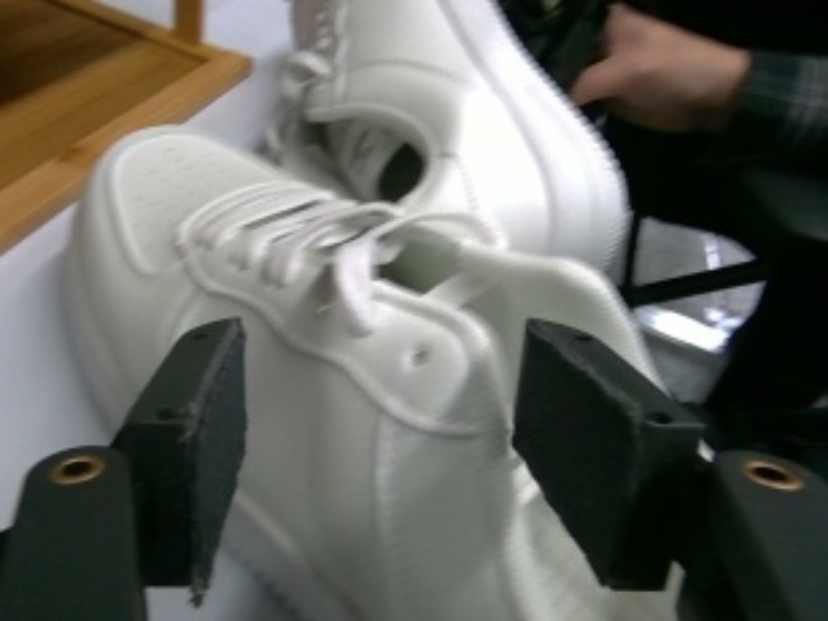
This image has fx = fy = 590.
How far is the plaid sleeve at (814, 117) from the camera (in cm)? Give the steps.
Physical span ≈ 6.7 cm
Opposite edges: (810, 157), (822, 58)
Span in the image = √((822 − 810)² + (157 − 58)²) = 100 px
Distance = focal length × physical span ÷ span in the image = 590 × 6.7 ÷ 100 = 39.5 cm
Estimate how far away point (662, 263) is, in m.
1.578
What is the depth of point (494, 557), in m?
0.103
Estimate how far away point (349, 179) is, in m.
0.289
